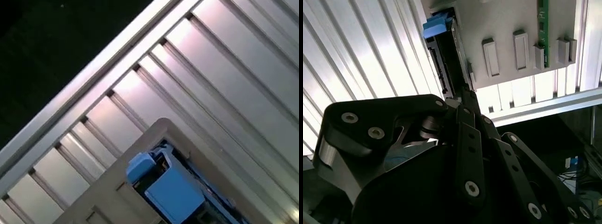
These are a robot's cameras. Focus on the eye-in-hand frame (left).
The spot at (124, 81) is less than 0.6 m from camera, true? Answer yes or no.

Yes.

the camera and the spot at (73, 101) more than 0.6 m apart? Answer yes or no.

No.

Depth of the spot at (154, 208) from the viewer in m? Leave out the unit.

0.163

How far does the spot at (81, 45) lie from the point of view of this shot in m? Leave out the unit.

1.165

